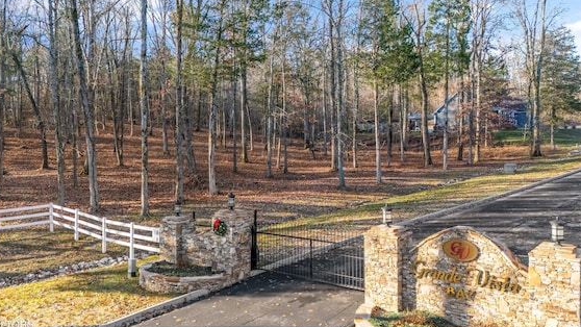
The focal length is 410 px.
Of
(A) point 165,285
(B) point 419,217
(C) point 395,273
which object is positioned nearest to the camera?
(C) point 395,273

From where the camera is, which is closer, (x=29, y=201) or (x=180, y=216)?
(x=180, y=216)

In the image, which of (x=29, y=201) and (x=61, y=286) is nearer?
(x=61, y=286)

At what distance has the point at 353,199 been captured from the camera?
20087 millimetres

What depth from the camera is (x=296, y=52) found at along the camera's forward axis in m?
33.0

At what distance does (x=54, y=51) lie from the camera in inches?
725

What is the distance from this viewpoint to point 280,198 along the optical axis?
20120 mm

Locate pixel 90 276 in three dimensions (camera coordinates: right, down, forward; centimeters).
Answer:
(-492, 277, 999)

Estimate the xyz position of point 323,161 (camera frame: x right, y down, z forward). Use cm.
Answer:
(291, -15, 3609)

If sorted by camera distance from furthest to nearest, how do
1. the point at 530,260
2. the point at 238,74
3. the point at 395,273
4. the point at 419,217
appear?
the point at 238,74, the point at 419,217, the point at 395,273, the point at 530,260

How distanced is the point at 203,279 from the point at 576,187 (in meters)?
19.5

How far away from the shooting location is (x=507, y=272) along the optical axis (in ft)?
20.5

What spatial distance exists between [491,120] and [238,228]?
33.4 metres

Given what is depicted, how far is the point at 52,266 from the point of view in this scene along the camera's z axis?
11.1 meters

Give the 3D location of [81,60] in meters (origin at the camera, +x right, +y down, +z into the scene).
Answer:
(-8.32, -4.09, 16.03)

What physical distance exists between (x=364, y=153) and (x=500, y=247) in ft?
118

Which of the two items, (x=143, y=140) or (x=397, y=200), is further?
(x=397, y=200)

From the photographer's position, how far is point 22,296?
28.8 ft

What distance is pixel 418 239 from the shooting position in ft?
39.4

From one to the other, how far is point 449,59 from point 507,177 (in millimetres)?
11756

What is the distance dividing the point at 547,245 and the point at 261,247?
7.78 m

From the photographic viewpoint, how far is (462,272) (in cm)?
668

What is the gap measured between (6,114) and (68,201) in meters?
32.4
